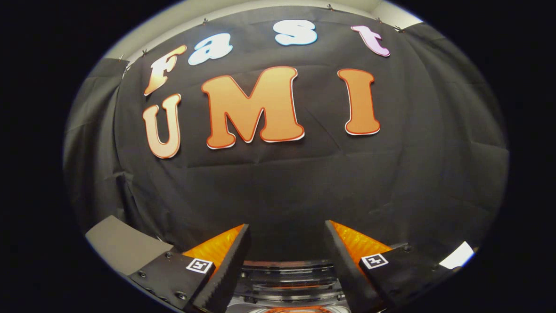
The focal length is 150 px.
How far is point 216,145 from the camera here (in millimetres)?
555

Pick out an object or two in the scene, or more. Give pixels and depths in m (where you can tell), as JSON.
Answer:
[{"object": "washing machine", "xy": [289, 283]}, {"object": "black cloth wall", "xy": [286, 186], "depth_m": 0.561}]

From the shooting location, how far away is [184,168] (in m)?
0.598

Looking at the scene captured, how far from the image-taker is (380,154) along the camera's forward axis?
523 mm

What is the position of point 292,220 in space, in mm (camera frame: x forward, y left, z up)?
(585, -59, -304)

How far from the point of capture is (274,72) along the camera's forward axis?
1.650 ft

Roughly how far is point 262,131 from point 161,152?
1.730 feet

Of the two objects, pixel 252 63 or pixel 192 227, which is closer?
pixel 252 63

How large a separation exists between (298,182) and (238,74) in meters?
0.537

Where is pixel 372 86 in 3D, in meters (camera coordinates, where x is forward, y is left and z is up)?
(0.486, -0.383, 0.340)

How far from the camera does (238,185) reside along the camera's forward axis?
1.892ft

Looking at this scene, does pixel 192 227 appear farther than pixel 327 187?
Yes

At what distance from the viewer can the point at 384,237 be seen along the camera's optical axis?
59.5 centimetres

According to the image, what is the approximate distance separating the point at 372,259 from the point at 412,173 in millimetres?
745

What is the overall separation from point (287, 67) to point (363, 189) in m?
0.631

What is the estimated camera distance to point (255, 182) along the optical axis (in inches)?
22.35

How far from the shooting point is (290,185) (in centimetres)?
55.8
